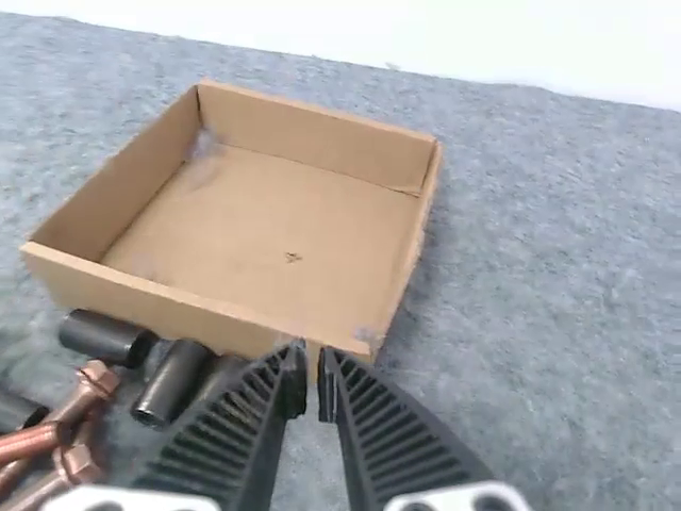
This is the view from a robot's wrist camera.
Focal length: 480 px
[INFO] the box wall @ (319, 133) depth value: 11.9 inches.
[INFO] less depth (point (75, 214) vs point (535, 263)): Point (75, 214).
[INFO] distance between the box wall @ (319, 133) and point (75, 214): 5.8 inches.
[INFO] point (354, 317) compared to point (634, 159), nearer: Point (354, 317).
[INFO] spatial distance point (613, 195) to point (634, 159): 2.1 inches.
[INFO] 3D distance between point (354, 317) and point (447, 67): 11.2 inches.
